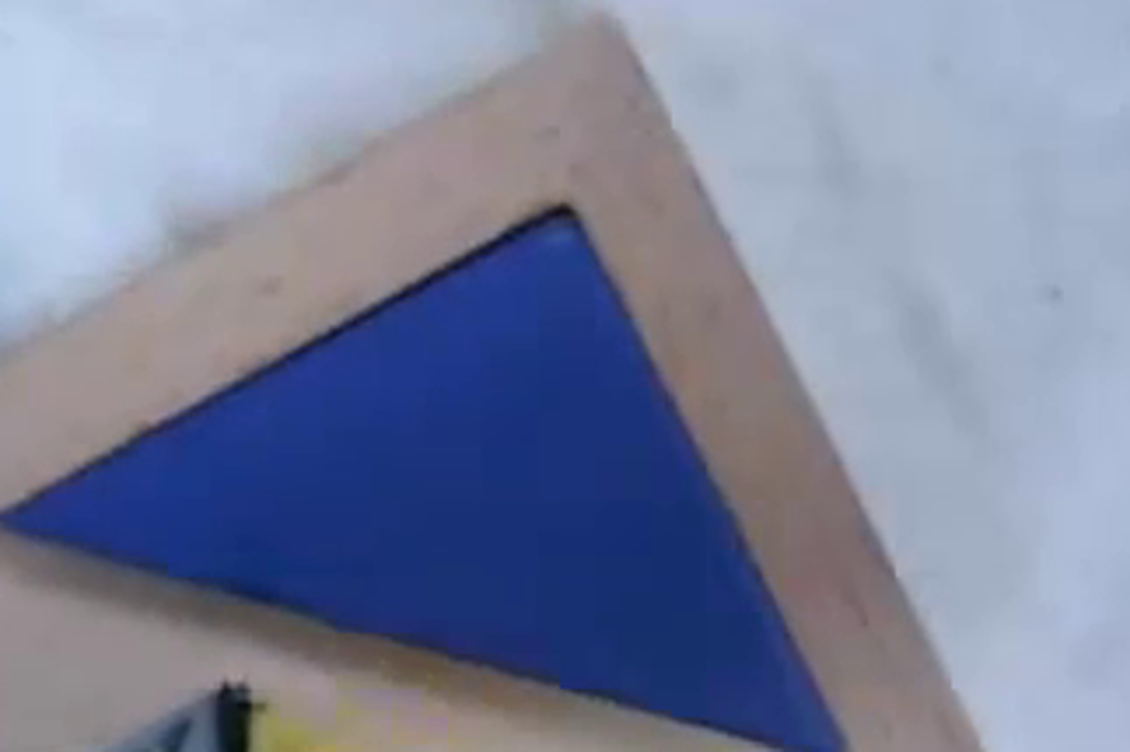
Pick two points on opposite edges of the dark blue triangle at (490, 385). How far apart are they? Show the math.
Physical size ≈ 3.3 cm
Edges: (418, 646), (537, 218)
Size in the image = √((537 - 418)² + (646 - 218)²) = 444 px
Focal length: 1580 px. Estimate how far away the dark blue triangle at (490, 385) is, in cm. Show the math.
Distance from the camera = focal length · physical size / size in the image = 1580 · 3.3 / 444 = 11.7 cm
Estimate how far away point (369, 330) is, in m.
0.115
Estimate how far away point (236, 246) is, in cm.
11.5
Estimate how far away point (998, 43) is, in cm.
12.1
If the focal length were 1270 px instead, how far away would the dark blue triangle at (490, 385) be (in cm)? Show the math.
Distance from the camera = focal length · physical size / size in the image = 1270 · 3.3 / 444 = 9.4 cm
